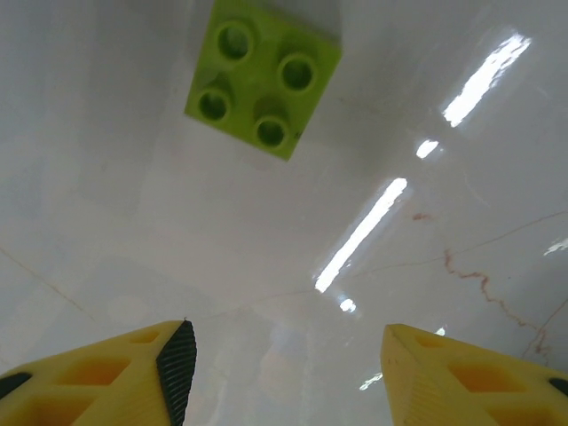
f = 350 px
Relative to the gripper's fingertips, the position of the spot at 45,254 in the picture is higher.
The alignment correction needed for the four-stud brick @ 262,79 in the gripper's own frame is 6 mm to the left and 63 mm up.
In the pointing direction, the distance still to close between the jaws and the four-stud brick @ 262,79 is 21 mm.
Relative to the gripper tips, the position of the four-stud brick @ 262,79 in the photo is higher.
